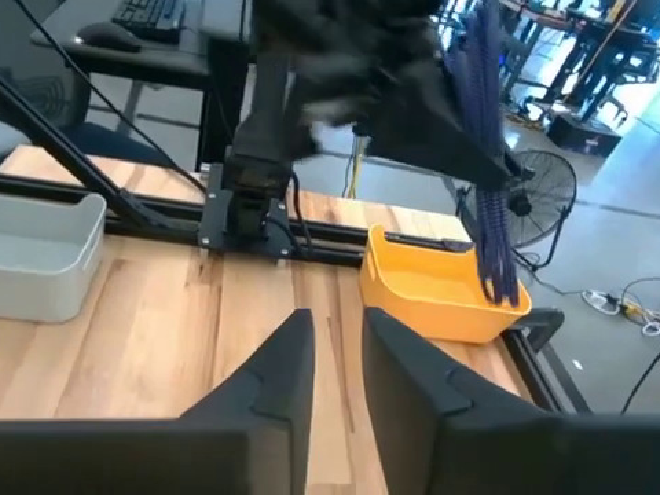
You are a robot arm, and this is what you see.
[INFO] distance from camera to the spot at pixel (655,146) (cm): 471.7
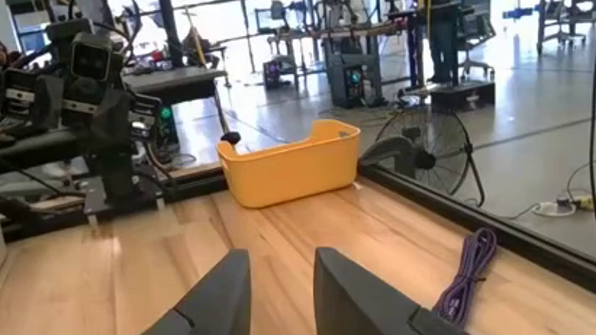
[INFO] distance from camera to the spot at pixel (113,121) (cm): 56.4
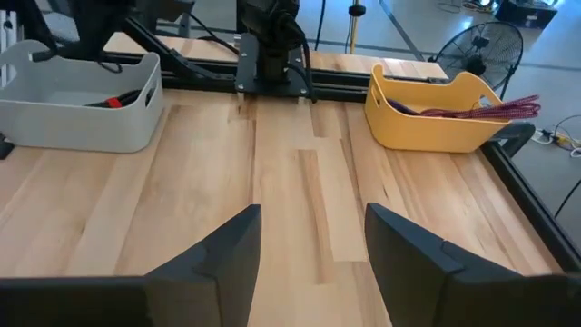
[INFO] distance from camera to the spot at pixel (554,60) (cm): 288.8
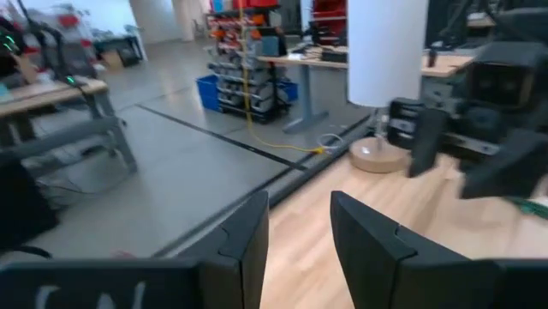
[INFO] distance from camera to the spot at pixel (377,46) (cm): 56.0
